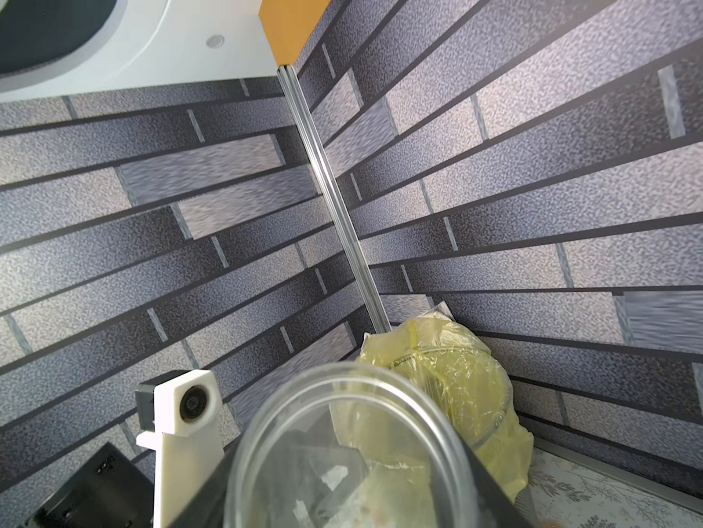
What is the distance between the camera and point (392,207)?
0.714 meters
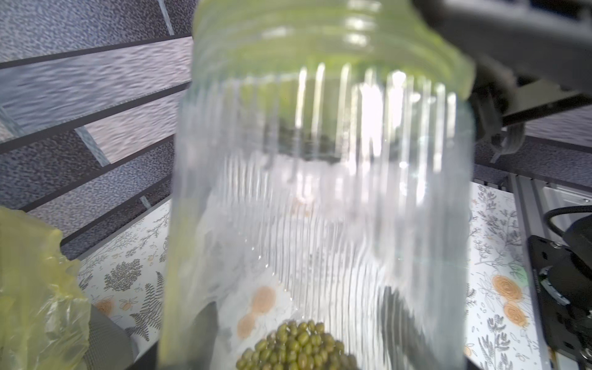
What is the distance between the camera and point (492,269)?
0.361 meters
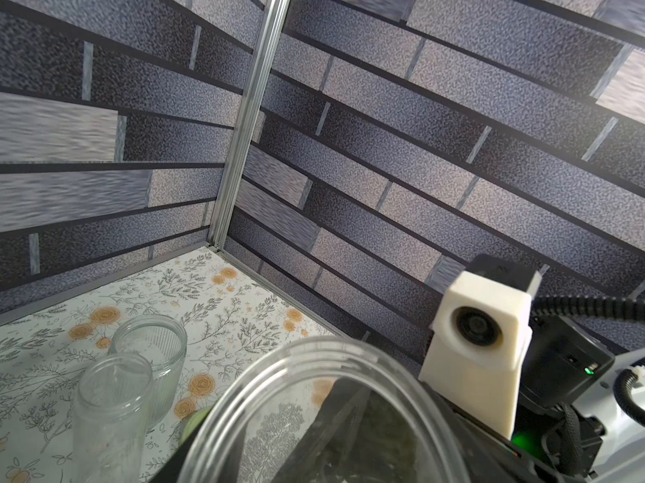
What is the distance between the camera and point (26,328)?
0.401 meters
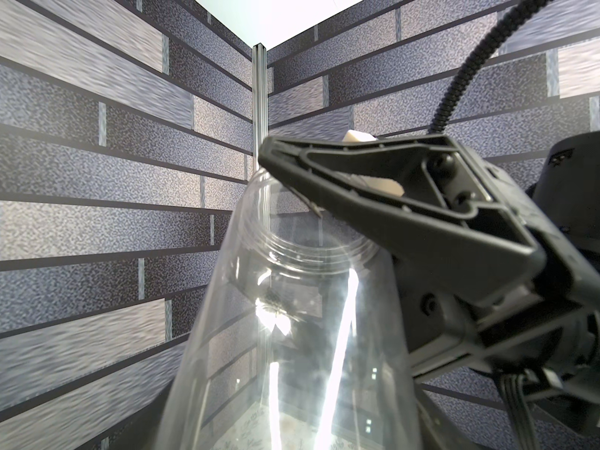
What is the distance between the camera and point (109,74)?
0.421 meters
